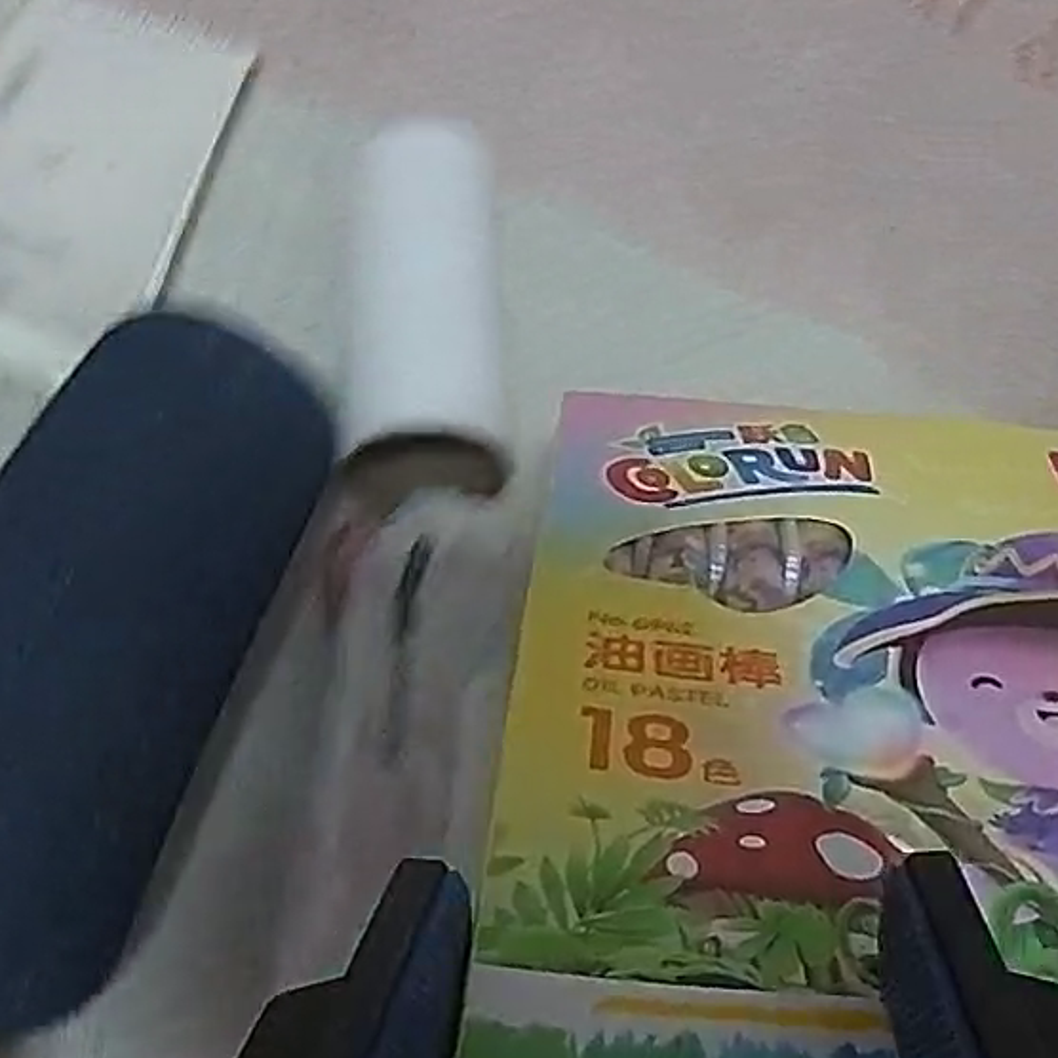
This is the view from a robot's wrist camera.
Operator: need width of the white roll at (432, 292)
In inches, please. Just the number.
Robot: 1.4
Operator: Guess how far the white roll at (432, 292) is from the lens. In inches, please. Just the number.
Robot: 10.6
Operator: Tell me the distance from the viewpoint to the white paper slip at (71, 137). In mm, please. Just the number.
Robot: 256
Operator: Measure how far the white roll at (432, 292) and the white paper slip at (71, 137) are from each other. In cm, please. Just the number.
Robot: 10.9
